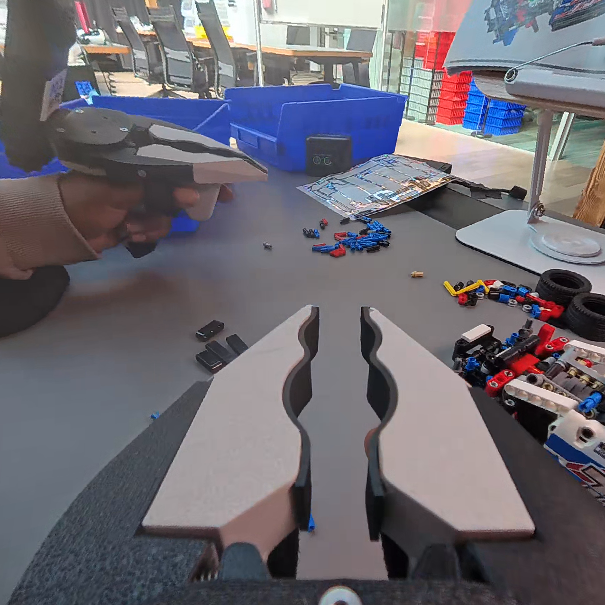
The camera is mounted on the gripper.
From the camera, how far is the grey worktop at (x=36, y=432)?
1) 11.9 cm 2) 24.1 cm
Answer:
2
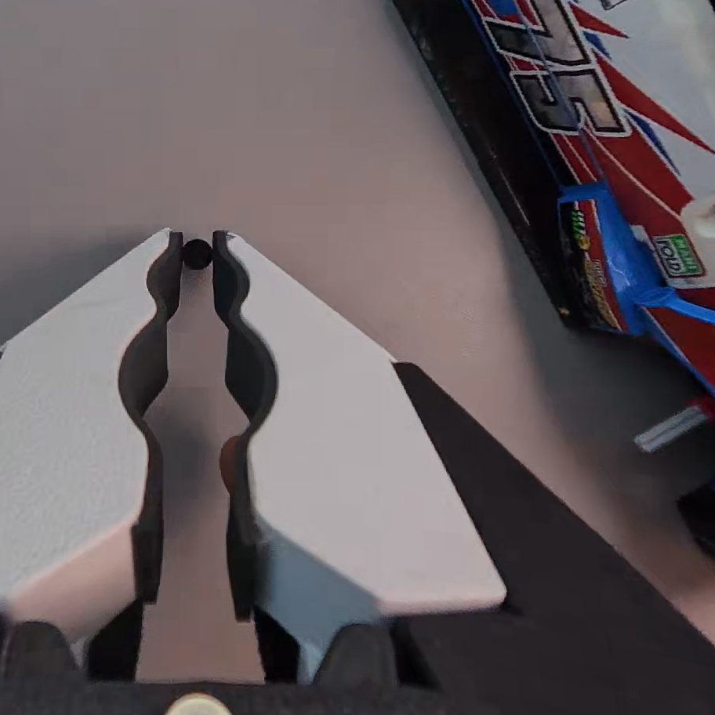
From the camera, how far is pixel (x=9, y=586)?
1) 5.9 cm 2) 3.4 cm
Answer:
1
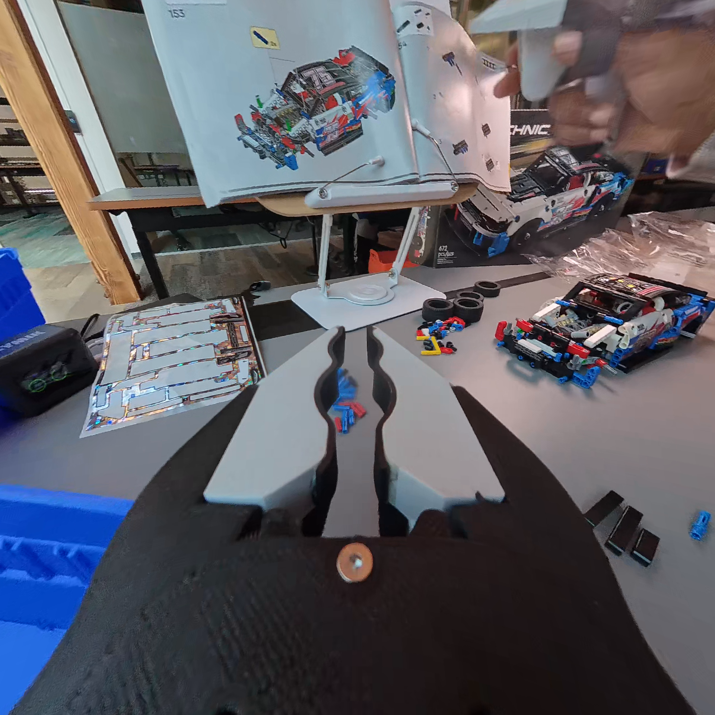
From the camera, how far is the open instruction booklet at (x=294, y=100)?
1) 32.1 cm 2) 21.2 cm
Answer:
1
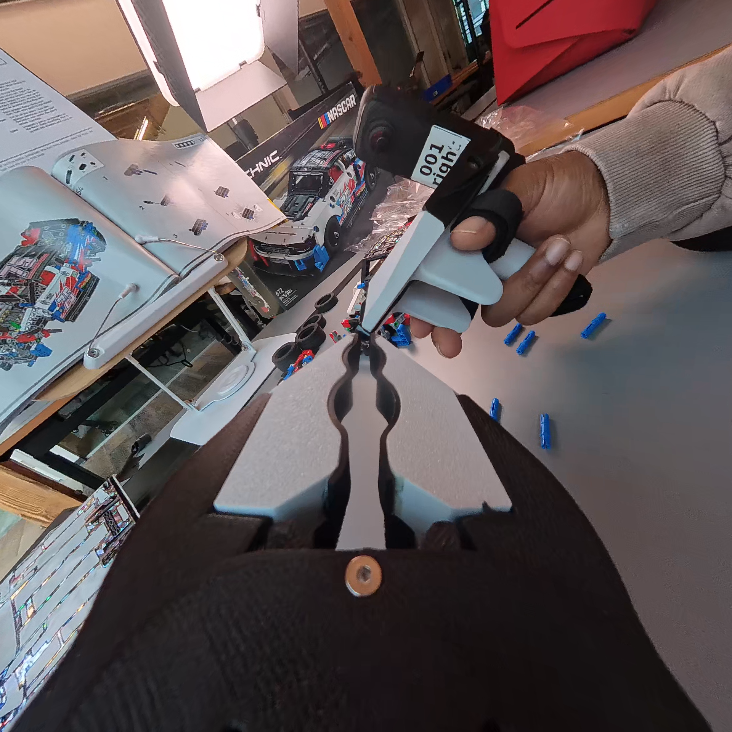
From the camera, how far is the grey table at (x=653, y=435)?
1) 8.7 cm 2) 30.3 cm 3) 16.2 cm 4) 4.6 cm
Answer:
3
